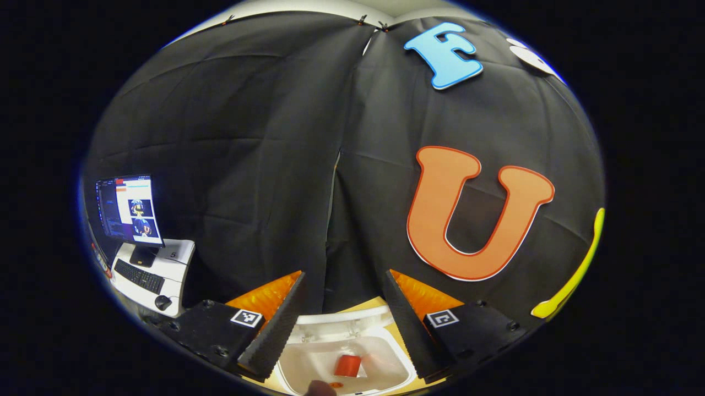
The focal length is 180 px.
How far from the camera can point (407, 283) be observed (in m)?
0.118

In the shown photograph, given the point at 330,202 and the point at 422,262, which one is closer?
the point at 422,262

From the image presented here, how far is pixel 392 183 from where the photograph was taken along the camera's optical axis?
0.445 meters

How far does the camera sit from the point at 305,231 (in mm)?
650

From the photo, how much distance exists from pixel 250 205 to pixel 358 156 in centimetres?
42.5

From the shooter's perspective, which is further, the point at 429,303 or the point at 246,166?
the point at 246,166

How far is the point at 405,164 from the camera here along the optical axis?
0.417 meters

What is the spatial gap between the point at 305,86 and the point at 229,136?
1.063 feet

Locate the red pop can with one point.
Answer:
(347, 365)

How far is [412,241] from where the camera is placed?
1.325 feet

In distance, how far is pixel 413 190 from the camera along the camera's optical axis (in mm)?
403

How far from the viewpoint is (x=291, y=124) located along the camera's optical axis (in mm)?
506

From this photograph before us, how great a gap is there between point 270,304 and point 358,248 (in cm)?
50.3

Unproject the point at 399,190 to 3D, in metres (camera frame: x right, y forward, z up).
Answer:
(0.120, 0.433, 0.034)

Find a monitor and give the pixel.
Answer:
[129,212]

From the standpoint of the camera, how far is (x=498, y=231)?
239 millimetres

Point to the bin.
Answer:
(308, 368)

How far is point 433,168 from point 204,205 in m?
0.802

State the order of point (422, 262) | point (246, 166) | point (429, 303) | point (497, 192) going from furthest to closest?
1. point (246, 166)
2. point (422, 262)
3. point (497, 192)
4. point (429, 303)

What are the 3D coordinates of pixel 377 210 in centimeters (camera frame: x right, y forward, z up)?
(7.2, 48.4, -2.7)
